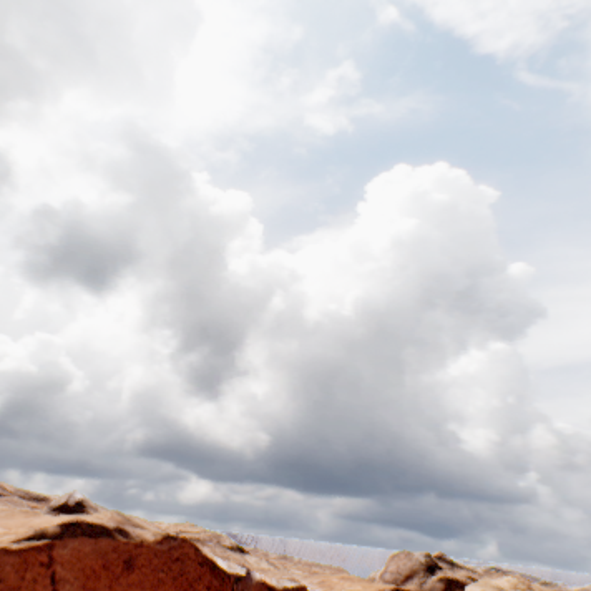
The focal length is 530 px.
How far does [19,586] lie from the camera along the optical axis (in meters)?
11.8

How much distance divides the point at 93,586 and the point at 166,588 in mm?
2741

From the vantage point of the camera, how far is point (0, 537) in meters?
12.7

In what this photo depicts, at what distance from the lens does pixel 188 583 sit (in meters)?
16.5

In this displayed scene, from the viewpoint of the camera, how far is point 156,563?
15446mm

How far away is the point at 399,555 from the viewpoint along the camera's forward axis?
6010 centimetres

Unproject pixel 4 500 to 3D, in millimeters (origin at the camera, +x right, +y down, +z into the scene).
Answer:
(-21465, 14741, 37331)

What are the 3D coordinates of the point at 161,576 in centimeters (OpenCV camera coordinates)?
(-399, 785, 1546)

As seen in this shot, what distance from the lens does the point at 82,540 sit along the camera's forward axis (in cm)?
1353

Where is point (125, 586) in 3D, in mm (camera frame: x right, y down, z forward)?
(-4656, 7572, 14258)

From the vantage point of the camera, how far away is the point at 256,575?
2069 cm

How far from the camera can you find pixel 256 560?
5026cm

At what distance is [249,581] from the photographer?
1983 cm
